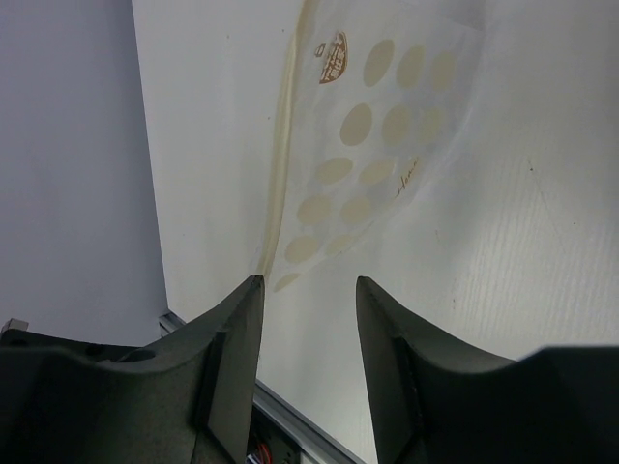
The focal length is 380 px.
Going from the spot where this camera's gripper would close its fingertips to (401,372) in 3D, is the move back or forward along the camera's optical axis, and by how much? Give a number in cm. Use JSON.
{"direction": "back", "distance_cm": 7.5}

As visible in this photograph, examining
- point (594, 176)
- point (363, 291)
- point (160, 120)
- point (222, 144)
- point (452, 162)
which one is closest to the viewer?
point (363, 291)

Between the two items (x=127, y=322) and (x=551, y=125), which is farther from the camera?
(x=127, y=322)

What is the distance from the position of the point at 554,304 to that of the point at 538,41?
0.15m

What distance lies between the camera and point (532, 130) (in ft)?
0.72

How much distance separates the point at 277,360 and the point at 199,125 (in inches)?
12.34

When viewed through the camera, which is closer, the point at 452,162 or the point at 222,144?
the point at 452,162

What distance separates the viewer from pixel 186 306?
0.64 metres

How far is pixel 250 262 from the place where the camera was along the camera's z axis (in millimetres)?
467

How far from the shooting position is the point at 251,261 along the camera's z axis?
1.524ft

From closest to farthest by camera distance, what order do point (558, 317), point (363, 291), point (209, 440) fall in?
point (209, 440), point (363, 291), point (558, 317)

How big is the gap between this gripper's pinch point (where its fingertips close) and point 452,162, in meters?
0.16

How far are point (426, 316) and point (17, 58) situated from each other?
615mm

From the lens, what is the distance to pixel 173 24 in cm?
47.8

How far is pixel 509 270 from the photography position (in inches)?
9.67

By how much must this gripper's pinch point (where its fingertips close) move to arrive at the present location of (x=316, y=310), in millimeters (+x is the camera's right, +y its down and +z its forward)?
(5, 59, 247)

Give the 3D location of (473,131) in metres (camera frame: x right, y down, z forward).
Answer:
(0.104, -0.067, 0.244)

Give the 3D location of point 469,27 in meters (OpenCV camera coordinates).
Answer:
(0.097, -0.129, 0.232)

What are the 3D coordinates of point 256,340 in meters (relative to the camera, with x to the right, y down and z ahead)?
(-0.019, 0.036, 0.129)

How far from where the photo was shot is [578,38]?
0.641ft

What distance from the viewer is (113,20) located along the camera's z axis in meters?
0.58

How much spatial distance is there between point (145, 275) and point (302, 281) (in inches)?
16.89

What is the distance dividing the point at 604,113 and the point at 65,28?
0.66 m

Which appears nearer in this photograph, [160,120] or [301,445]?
[301,445]

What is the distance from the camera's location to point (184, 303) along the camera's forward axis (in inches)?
25.35

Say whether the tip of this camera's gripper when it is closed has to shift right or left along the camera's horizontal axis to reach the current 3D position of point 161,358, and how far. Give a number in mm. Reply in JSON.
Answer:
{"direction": "left", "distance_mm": 27}

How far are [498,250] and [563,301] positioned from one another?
4.7cm
